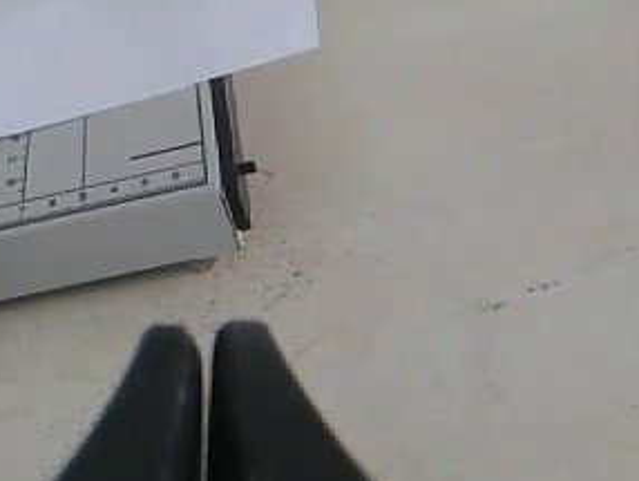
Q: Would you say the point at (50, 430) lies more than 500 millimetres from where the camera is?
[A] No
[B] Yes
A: A
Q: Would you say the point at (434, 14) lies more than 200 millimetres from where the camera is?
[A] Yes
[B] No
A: A
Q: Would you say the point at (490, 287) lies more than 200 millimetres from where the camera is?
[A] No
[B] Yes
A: B
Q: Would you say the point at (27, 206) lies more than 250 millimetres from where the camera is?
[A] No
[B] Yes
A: B
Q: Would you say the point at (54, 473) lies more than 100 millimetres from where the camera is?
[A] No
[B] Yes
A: B
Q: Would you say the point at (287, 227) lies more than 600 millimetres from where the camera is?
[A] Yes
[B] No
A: B
